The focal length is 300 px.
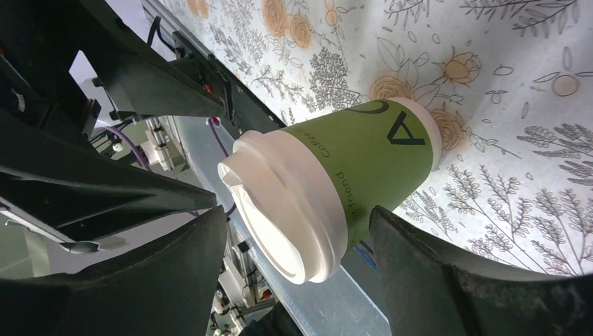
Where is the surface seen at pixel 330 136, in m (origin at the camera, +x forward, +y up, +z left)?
(0.155, 0.018, -0.016)

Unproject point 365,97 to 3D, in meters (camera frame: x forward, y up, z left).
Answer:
(0.230, 0.056, -0.050)

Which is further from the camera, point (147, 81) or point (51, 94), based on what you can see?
point (147, 81)

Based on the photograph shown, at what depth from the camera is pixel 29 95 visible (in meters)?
0.151

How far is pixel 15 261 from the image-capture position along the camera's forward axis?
2.759 metres

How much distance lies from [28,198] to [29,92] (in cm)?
5.6

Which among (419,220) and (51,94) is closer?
(51,94)

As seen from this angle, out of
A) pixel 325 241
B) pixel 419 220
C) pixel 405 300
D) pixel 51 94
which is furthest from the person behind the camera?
pixel 419 220

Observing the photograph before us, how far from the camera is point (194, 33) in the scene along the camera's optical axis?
0.472 m

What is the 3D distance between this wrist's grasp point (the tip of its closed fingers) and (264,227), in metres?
0.026

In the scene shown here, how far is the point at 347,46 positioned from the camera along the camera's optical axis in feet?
0.729

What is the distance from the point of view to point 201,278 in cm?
10.9

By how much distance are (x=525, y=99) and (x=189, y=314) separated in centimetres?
17.3

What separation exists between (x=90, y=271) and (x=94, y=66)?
162mm

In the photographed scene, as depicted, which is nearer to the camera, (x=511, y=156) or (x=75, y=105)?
(x=511, y=156)

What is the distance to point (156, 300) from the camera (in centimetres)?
7.5

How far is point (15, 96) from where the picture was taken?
15.0 cm

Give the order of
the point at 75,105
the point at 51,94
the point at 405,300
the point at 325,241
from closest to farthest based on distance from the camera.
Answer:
the point at 405,300 < the point at 325,241 < the point at 51,94 < the point at 75,105

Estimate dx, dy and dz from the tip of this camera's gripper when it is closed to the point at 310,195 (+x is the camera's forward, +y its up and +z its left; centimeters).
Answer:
(-1.7, 0.8, -0.6)

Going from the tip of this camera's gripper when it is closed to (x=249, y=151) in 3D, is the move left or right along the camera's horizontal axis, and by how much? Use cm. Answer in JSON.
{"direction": "left", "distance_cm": 2.3}

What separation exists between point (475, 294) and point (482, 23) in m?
0.141

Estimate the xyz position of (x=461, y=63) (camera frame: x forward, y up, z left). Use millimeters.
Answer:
(162, 58, -88)

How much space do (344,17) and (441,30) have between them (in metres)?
0.076

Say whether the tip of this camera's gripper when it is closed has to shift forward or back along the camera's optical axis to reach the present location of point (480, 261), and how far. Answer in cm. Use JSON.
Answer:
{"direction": "back", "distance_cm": 7.1}

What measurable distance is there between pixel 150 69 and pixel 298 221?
13.5cm

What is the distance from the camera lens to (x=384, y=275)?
0.120m

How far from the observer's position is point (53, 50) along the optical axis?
0.514 ft
